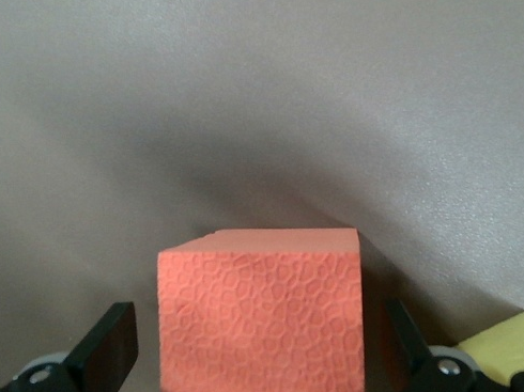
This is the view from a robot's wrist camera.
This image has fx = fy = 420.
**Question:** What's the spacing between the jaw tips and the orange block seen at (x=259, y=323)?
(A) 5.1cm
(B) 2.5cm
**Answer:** (A) 5.1cm

